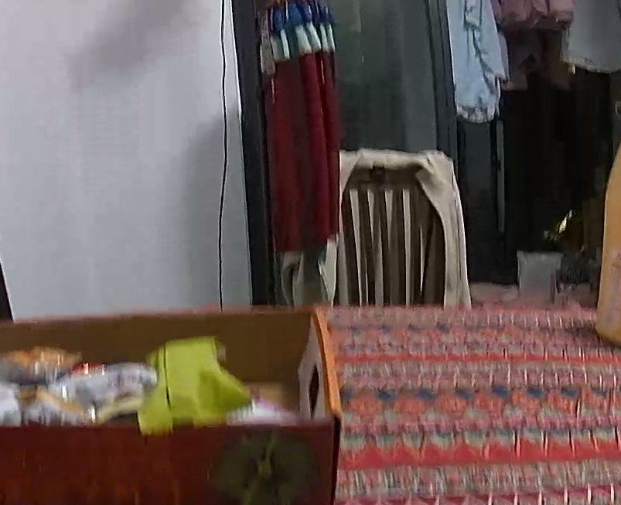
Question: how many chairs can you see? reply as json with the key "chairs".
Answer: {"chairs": 1}

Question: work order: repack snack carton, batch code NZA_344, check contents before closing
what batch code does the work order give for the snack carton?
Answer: the batch code is NZA_344.

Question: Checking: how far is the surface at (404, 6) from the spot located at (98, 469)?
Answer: About 224cm.

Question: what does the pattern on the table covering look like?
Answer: it has rows of colourful patterned bands, mostly in red.

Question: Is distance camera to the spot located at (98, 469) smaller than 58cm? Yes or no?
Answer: Yes.

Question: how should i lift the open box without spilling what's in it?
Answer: keep it level and support the bottom

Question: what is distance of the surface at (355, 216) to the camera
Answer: About 179cm.

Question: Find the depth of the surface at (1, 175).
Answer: About 141cm.

